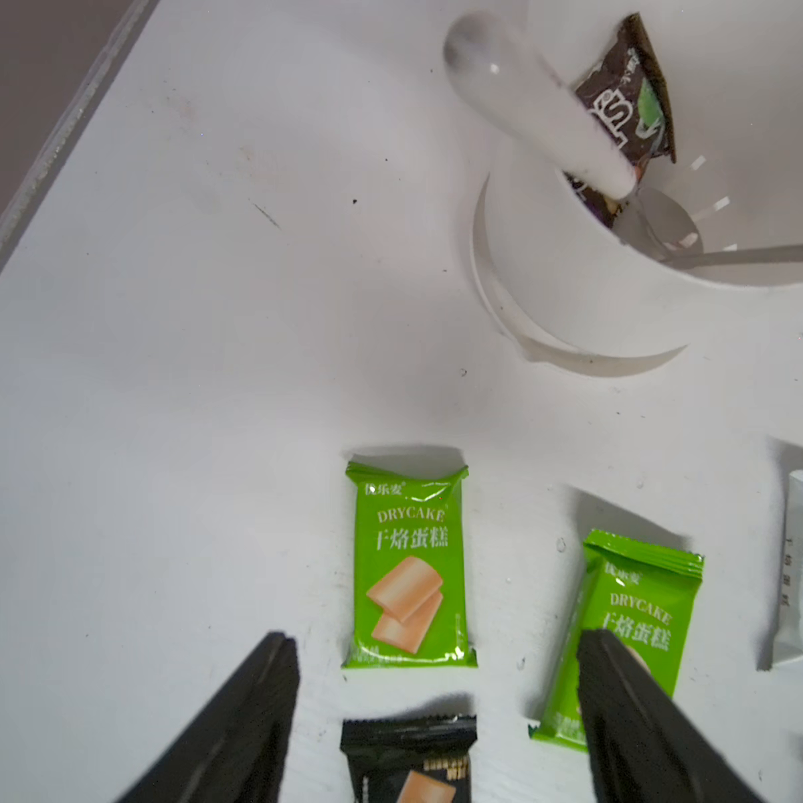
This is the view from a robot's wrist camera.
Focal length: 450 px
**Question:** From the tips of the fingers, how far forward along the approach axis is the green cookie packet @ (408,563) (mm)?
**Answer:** approx. 70 millimetres

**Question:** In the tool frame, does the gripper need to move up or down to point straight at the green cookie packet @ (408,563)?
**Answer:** down

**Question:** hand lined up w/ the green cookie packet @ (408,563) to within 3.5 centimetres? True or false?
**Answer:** false

